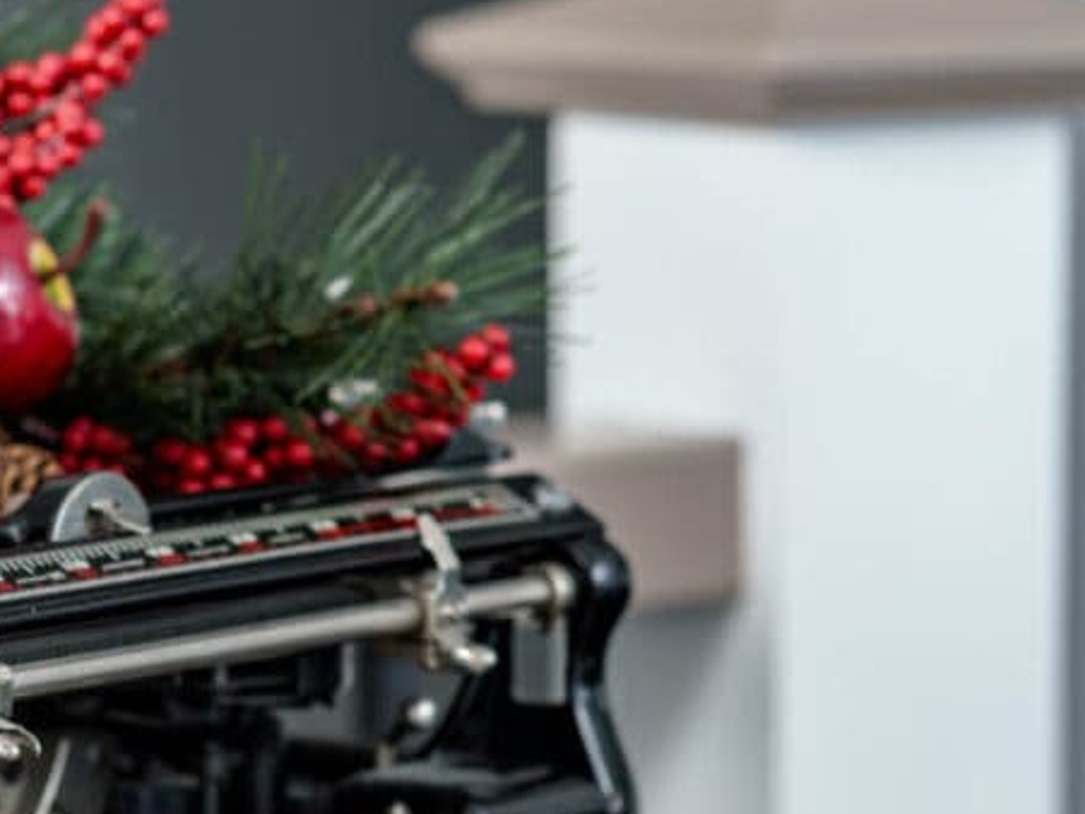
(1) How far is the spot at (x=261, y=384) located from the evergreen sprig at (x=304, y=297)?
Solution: ~0.02 meters
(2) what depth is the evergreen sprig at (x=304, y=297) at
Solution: ~1.75 meters
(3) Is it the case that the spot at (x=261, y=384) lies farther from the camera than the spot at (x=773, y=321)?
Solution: No
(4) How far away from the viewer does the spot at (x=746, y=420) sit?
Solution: ~2.35 meters
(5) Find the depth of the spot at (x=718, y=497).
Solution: ~2.33 meters
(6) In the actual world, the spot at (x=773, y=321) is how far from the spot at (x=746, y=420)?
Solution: ~0.03 meters
